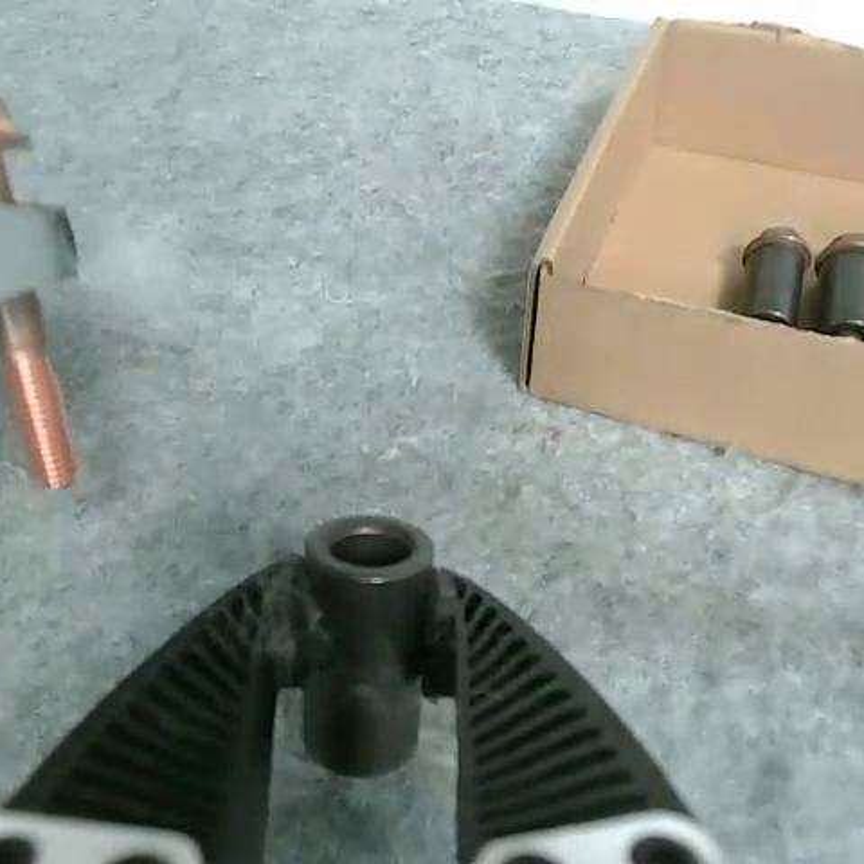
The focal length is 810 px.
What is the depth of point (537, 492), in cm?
22.6
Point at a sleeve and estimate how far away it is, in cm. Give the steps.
Position in the image: (364, 636)
Opposite edges: (368, 776), (372, 515)
Size in the image = sqrt((372 - 368)^2 + (776 - 515)^2) = 261 px
Real size ≈ 3.8 cm
Distance = focal length * real size / size in the image = 810 * 3.8 / 261 = 11.8 cm
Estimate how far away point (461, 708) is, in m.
0.096
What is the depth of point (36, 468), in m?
0.162
